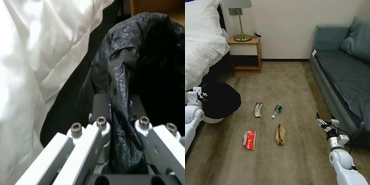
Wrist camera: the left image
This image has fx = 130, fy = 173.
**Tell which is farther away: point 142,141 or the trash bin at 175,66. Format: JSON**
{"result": "trash bin at 175,66"}

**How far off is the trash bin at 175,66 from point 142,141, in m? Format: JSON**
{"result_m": 0.121}

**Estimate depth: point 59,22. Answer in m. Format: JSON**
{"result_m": 0.228}

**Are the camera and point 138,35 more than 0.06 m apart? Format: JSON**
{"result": true}

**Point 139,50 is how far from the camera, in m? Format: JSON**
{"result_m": 0.119}

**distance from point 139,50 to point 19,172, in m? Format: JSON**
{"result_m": 0.170}

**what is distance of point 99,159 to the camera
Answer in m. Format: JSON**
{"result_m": 0.097}

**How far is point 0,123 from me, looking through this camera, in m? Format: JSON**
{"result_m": 0.120}

